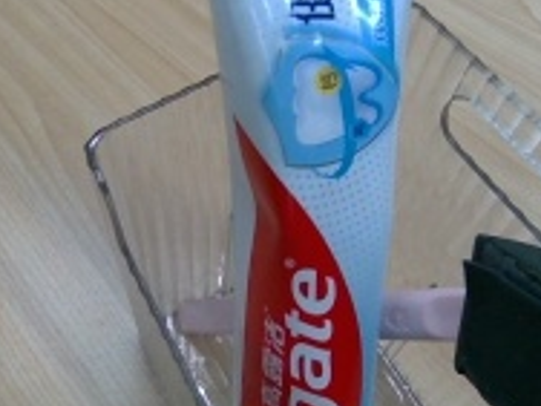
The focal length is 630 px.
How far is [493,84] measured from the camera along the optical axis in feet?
0.506

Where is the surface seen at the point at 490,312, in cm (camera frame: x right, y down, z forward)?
(3.1, 1.6, 9.4)

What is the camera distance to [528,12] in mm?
354

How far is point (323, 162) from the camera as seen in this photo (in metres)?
0.132

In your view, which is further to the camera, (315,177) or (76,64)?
(76,64)

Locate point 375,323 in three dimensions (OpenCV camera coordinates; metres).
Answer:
(0.023, 0.028, 0.148)

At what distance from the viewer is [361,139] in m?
0.134

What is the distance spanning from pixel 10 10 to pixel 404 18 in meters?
0.260

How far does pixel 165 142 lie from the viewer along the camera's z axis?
16.2cm

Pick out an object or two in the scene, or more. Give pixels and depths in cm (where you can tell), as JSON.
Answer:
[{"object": "Colgate tube", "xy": [315, 246], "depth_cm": 13.6}, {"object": "pink toothbrush", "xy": [430, 312], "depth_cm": 15.7}, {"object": "clear plastic bin", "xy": [156, 197]}]

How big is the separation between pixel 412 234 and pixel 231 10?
0.334 ft

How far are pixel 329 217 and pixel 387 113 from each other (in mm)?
24

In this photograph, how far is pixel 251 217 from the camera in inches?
5.69

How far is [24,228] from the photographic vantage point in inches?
9.76

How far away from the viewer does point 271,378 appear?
148 millimetres

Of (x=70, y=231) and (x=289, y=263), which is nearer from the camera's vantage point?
(x=289, y=263)

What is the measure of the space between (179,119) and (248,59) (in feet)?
0.111

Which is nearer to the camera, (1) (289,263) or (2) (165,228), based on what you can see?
(1) (289,263)
